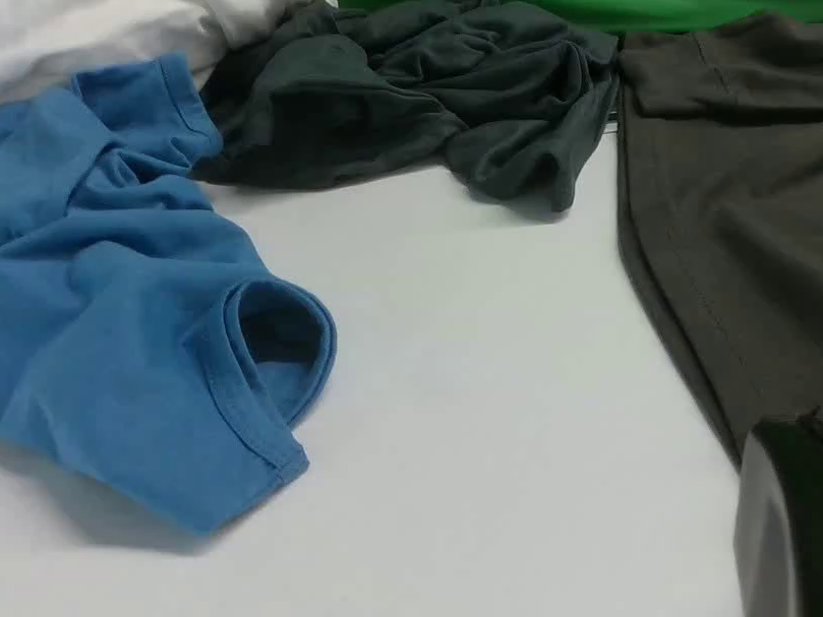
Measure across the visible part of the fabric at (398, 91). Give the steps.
Actual size ≈ 23.2 cm
Endpoints: (212, 76), (608, 108)
Size in pixels = √((608 - 212)² + (108 - 76)²) = 397 px
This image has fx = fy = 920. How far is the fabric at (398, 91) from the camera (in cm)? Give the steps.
Depth = focal length · actual size / size in pixels = 920 · 23.2 / 397 = 53.8 cm
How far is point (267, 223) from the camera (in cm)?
48.7
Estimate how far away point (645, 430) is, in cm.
33.6
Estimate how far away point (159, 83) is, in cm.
49.0
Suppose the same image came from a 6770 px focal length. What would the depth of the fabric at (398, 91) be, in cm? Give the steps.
Depth = focal length · actual size / size in pixels = 6770 · 23.2 / 397 = 395.6 cm
